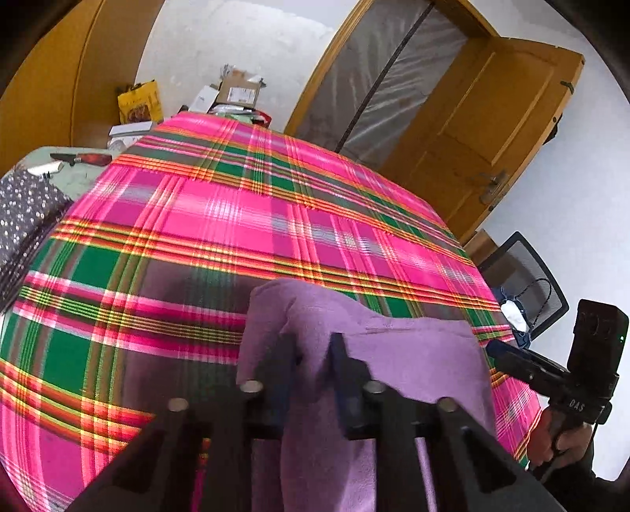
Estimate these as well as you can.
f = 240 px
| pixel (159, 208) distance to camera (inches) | 7.5 |
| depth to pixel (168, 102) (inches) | 34.0 |
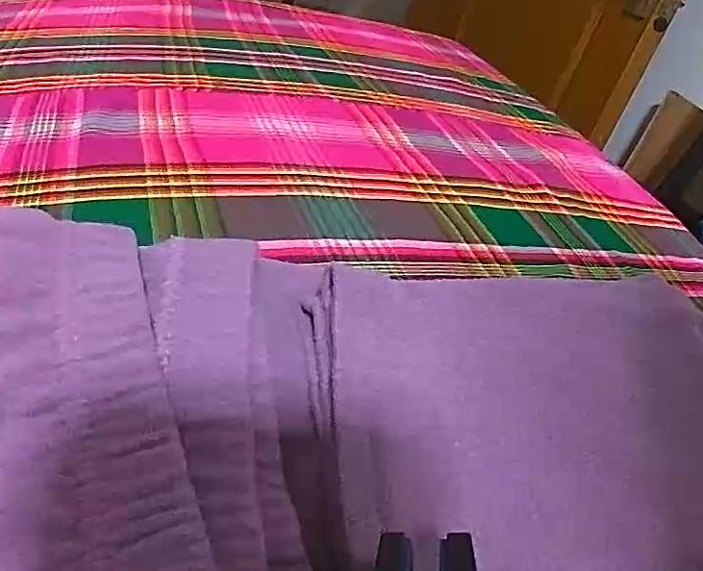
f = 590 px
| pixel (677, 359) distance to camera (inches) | 8.0 |
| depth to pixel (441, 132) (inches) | 15.8 |
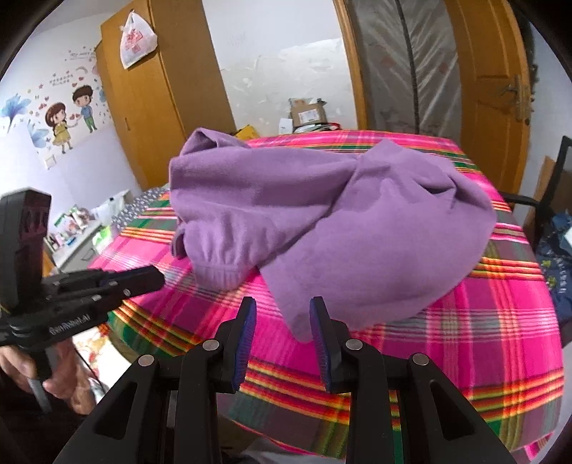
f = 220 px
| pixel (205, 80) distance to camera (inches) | 45.6 |
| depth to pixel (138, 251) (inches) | 13.1 |
